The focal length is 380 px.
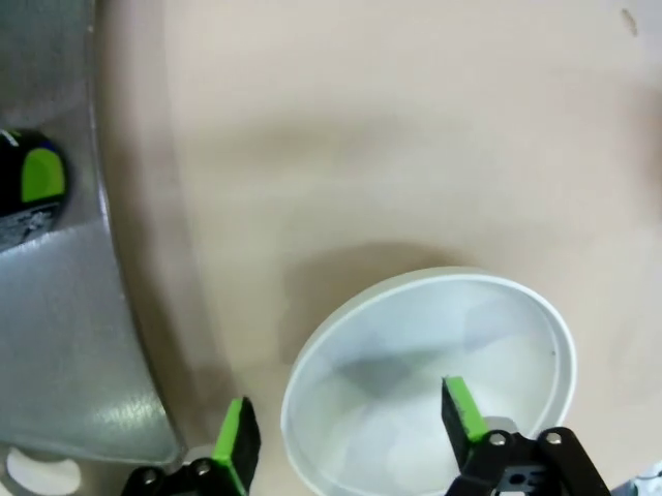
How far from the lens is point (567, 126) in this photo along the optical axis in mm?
138

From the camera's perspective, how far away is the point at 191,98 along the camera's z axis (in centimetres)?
13.2

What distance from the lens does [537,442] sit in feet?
0.282

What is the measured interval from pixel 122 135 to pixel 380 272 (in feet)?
0.401

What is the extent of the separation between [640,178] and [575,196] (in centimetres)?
5.1

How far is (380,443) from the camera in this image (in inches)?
6.23

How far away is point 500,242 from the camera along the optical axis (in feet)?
0.495

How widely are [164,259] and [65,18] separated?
12.8 cm

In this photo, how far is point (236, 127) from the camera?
5.36 inches

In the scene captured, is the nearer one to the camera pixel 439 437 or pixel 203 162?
pixel 203 162

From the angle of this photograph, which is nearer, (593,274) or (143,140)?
(143,140)

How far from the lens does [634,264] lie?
15.7cm

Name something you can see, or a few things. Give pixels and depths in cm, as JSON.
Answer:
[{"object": "tray", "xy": [61, 341], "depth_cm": 15.6}, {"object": "bowl", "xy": [414, 341], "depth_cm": 15.6}]

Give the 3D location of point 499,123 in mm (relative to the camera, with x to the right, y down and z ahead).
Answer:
(70, -54, 138)

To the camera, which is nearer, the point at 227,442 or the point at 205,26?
the point at 227,442

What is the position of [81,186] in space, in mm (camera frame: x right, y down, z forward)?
(-109, -30, 138)

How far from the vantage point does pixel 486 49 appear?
0.130 meters

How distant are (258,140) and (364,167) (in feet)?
0.139
